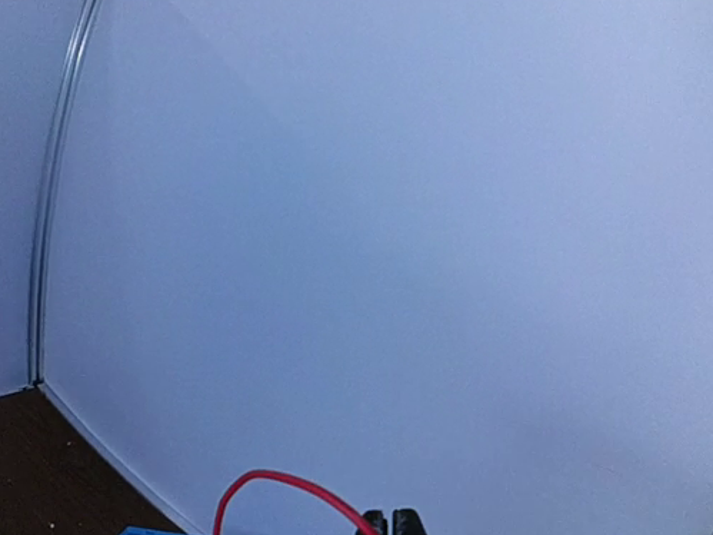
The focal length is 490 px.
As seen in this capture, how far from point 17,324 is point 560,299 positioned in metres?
1.028

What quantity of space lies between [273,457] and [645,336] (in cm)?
48.9

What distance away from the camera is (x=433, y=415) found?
0.512 metres

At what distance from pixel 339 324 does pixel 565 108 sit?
338mm

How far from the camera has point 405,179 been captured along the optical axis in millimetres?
503

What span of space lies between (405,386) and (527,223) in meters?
0.222

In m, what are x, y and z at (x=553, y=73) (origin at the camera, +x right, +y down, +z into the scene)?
(0.190, -0.189, 0.419)

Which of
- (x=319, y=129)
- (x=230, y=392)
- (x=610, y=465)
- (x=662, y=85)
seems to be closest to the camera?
(x=662, y=85)

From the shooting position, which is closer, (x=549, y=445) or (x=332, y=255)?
(x=549, y=445)

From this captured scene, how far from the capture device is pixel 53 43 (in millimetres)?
723

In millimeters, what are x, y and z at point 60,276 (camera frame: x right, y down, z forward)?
(-593, 17, 849)

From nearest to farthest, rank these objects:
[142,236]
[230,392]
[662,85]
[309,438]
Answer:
1. [662,85]
2. [309,438]
3. [230,392]
4. [142,236]

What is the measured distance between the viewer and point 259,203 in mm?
594

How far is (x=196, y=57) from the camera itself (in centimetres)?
62.8

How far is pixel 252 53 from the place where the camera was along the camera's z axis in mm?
581

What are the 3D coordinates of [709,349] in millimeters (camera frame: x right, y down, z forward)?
(335, 78, 372)

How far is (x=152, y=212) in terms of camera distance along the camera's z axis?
2.271 feet

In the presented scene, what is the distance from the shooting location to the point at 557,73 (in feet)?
1.368

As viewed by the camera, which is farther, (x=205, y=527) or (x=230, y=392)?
(x=205, y=527)

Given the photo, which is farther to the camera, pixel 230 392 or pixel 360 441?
pixel 230 392

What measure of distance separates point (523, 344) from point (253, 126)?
412mm

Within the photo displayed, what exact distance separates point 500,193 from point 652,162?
6.04 inches

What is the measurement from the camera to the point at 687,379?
1.258ft
